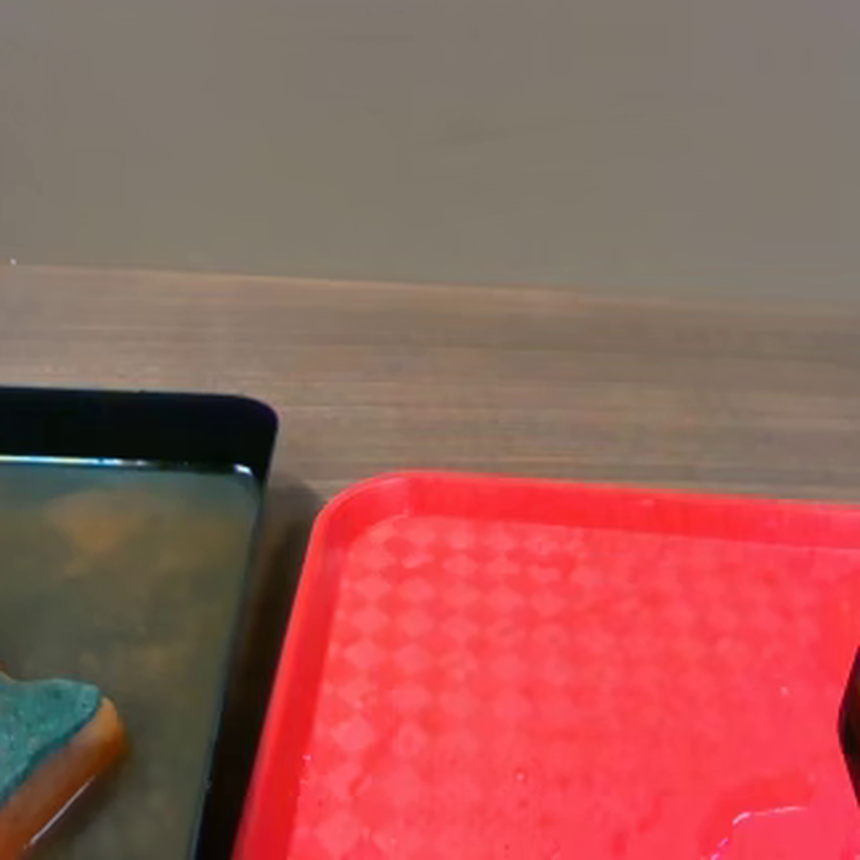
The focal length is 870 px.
<question>Would a 300 mm advance of the TCP along its approach vector fall short of the red tray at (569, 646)? Return a boolean.</question>
<answer>False</answer>
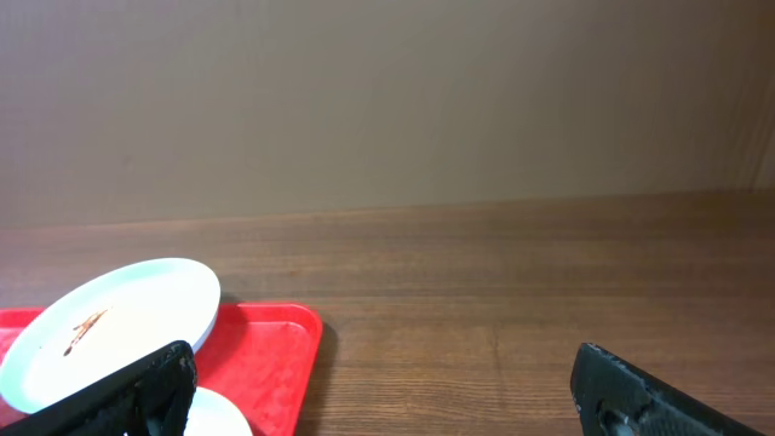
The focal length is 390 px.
<question>Would a 500 mm advance of the TCP along its approach vector fall short of the red tray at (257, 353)? Return a boolean.</question>
<answer>False</answer>
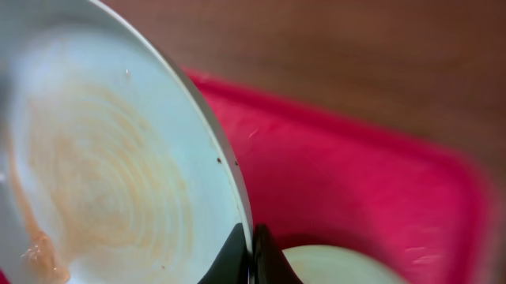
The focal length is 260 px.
<question>Would a 170 mm advance of the TCP along its approach vector fall short of the red tray at (357, 188)? Return a boolean.</question>
<answer>False</answer>
